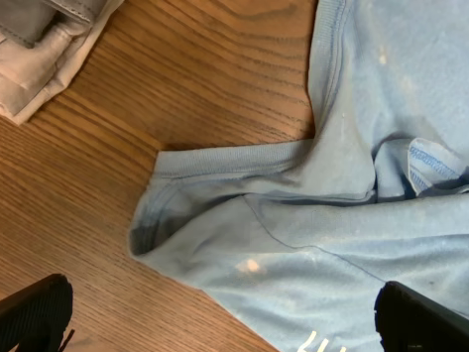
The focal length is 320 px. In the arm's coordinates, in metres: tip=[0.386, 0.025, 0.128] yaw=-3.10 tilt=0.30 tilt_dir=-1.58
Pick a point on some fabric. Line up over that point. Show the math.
Fabric: pixel (288, 223)
Where the gripper would land: (221, 198)
Offset right in the picture ≈ 0.047 m
Offset up in the picture ≈ -0.017 m
Picture right, in the arm's axes = (cos(yaw), sin(yaw)) = (cos(-3.10), sin(-3.10)) = (-0.999, -0.042)
Picture up, in the arm's axes = (-sin(yaw), cos(yaw)) = (0.042, -0.999)
Move = offset right × picture right + offset up × picture up = 0.047 × (-0.999, -0.042) + (-0.017) × (0.042, -0.999) = (-0.048, 0.015) m
Target = tip + move = (0.386, 0.025) + (-0.048, 0.015) = (0.338, 0.040) m
Distance to move = √((-0.048)² + 0.015²) = 0.050 m
Already lined up (within 0.02 m)? 0.050 ≥ 0.02, so no
